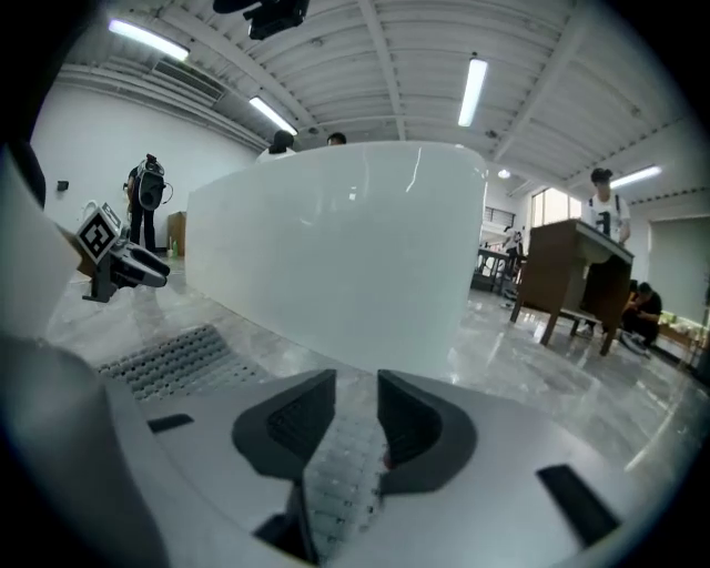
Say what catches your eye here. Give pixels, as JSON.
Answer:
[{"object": "mat", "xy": [344, 467]}, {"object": "wooden table", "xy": [571, 266]}]

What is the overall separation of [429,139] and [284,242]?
12.428 feet

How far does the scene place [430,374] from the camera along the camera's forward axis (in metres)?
0.347

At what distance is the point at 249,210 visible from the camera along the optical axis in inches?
17.81

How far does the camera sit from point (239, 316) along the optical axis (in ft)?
1.814

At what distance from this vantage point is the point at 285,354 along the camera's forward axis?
423 mm

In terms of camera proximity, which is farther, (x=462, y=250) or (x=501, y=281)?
(x=501, y=281)

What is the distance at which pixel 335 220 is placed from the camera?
0.366 m

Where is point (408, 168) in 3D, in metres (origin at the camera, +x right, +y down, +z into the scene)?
(0.103, -0.245, 0.297)

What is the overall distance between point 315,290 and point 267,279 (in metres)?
0.171

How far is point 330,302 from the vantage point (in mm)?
401

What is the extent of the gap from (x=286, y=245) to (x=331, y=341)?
0.906 ft

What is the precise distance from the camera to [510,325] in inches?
37.24

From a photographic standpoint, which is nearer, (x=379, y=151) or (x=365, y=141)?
(x=379, y=151)

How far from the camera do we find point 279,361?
1.291 ft

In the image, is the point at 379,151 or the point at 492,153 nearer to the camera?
the point at 379,151

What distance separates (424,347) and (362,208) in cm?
33.3

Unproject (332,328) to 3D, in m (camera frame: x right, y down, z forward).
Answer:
(-0.066, 0.106, 0.409)
